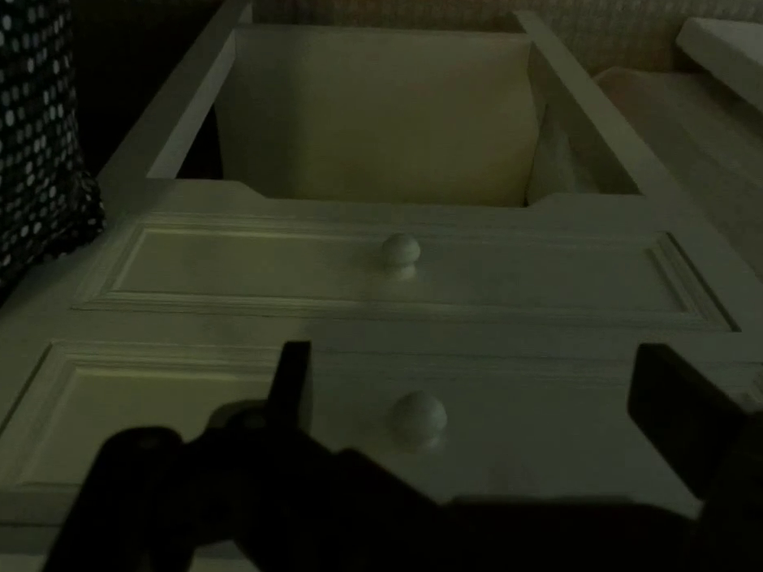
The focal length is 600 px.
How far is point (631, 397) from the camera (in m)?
0.161
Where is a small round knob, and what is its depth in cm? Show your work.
Pixel: (401, 248)
Edges: (401, 234), (401, 278)
Size in the image = 278 − 234 = 44 px
Actual size ≈ 2.2 cm
Depth = focal length × actual size ÷ size in the image = 600 × 2.2 ÷ 44 = 30.0 cm
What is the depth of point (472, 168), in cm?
67.9
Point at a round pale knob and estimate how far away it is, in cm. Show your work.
Pixel: (415, 423)
Edges: (407, 448), (427, 393)
Size in the image = √((427 − 407)² + (448 − 393)²) = 59 px
Actual size ≈ 2.1 cm
Depth = focal length × actual size ÷ size in the image = 600 × 2.1 ÷ 59 = 21.4 cm
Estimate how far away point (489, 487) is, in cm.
20.5
